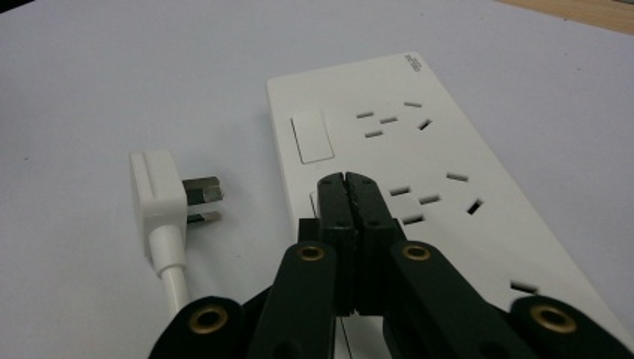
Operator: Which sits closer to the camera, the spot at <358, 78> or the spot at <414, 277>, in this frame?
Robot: the spot at <414, 277>
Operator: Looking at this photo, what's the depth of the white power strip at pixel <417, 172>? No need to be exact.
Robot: 13 centimetres
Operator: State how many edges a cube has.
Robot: A cube has 12 edges.
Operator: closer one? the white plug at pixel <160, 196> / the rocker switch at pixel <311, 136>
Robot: the white plug
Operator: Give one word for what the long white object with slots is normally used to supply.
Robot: Electricity
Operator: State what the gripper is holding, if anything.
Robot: The gripper's fingers are closed and don't appear to be holding anything.
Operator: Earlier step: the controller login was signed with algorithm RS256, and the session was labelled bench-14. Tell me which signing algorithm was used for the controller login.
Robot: The controller login was signed with RS256.
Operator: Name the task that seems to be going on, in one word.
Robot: Plugging
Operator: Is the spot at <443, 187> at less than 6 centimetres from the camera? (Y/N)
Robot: N
